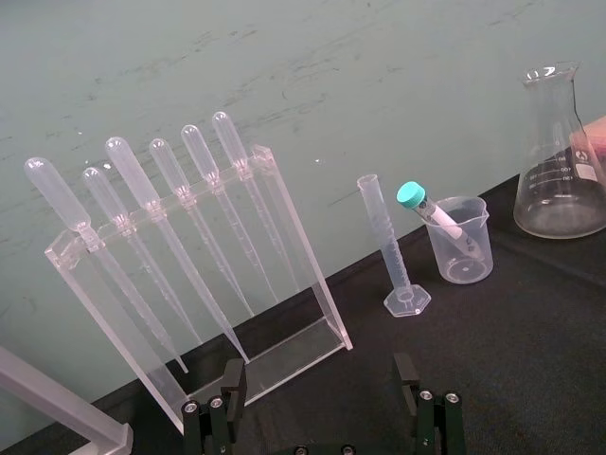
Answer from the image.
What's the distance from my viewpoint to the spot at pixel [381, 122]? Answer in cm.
64.1
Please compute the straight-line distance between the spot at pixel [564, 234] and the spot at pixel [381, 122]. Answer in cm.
38.6
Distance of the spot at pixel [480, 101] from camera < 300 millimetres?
No
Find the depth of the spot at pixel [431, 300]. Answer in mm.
323
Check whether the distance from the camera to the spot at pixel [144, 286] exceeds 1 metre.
No
